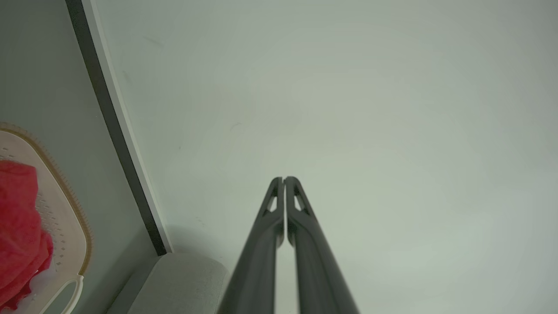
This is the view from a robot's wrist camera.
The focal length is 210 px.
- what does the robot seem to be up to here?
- it may be getting ready to handle the red cloth in the basket, but its gripper is closed and empty for now.
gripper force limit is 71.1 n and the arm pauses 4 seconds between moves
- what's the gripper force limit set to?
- 71.1 n
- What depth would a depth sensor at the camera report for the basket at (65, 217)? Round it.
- 36 centimeters
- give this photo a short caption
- gripper over a pale surface, basket at left
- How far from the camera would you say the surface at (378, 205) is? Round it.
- 73 centimeters
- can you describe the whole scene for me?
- a dark two-fingered gripper points into the view over a big, plain pale surface. on the left there's a white basket with a tan rim and red cloth inside, partly cut off by the edge of the photo. a rounded grey object sits near the bottom, next to a dark strip that runs along the edge of the pale surface.
